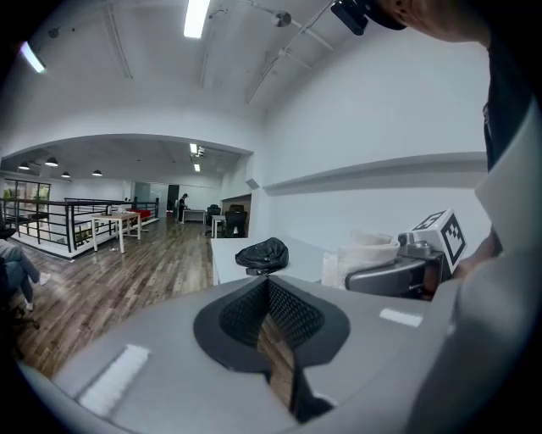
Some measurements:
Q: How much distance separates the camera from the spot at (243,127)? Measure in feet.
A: 6.8 ft
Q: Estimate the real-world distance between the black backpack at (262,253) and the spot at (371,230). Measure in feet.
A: 2.7 ft
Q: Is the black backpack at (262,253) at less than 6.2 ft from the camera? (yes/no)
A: Yes
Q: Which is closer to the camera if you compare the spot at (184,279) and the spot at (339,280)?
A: The spot at (339,280)
